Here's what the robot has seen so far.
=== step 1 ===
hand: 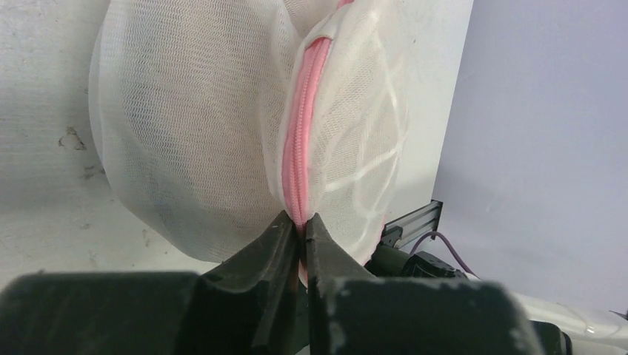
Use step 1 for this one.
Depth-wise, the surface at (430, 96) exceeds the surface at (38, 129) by 0.381 m.
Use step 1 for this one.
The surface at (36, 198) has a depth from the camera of 0.168 m.
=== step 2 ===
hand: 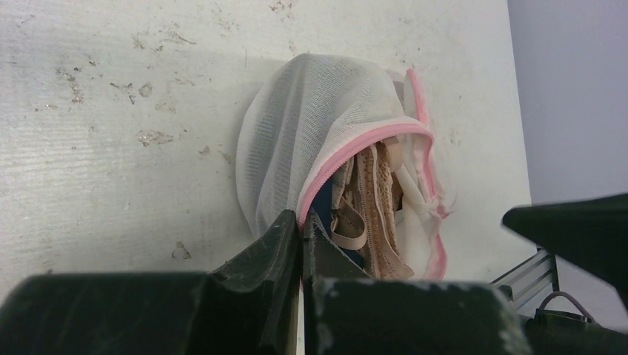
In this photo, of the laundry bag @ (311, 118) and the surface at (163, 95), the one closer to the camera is the laundry bag @ (311, 118).
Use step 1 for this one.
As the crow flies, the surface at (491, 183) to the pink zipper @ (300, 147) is 0.650 m.
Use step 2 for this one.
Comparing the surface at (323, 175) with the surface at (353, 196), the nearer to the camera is the surface at (323, 175).
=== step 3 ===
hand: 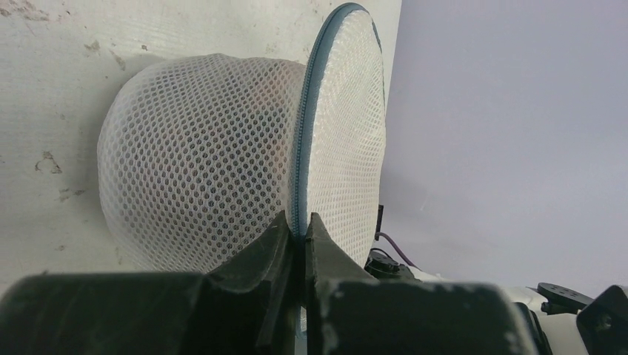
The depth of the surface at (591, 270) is 0.610 m.
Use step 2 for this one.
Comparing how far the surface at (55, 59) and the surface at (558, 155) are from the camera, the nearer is the surface at (55, 59).
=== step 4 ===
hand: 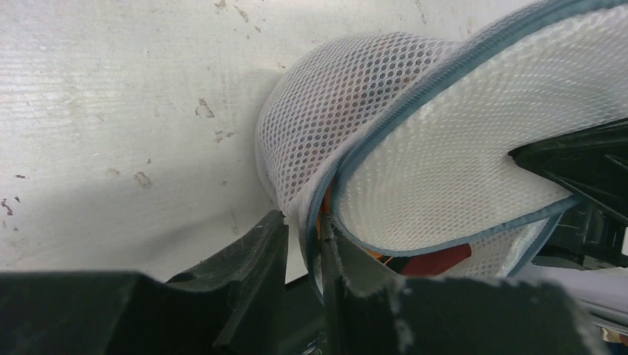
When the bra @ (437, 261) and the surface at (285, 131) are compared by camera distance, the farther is the bra @ (437, 261).
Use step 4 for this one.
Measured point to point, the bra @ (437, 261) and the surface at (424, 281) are 0.227 m apart.
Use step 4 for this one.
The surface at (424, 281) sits 0.032 m from the camera.
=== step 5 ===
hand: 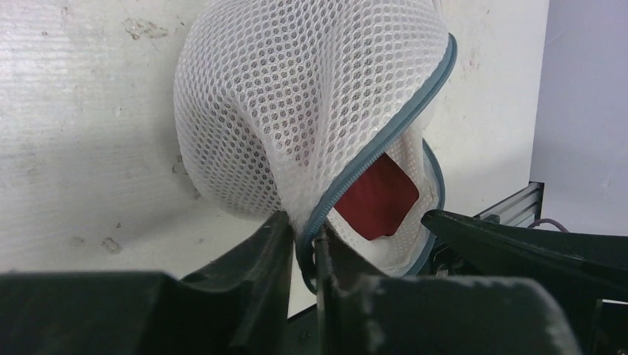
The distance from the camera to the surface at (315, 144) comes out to 0.121 m.
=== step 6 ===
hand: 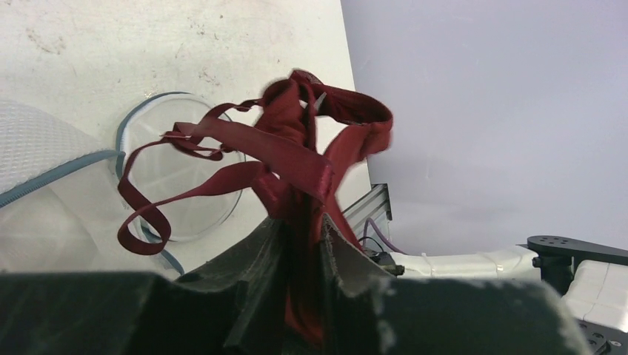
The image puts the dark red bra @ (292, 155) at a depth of 0.115 m.
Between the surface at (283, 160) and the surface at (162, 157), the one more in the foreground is the surface at (283, 160).
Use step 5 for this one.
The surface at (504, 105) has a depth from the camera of 0.486 m.
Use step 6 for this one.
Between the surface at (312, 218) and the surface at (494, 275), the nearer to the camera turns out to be the surface at (312, 218).
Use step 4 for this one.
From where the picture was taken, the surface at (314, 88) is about 0.176 m away.
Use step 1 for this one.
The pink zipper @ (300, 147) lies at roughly 0.120 m from the camera.
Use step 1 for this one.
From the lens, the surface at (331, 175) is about 0.143 m away.
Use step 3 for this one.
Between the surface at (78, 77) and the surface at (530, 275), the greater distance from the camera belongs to the surface at (530, 275).
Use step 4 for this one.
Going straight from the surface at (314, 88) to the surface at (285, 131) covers 0.028 m.
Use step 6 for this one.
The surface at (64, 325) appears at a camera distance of 0.030 m.
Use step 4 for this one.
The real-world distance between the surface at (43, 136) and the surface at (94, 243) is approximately 0.064 m.
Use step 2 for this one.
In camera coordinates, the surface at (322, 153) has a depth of 0.142 m.
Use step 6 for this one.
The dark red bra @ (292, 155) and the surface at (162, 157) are 0.266 m apart.
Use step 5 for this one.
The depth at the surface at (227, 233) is 0.227 m.
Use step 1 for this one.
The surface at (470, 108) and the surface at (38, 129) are 0.693 m apart.
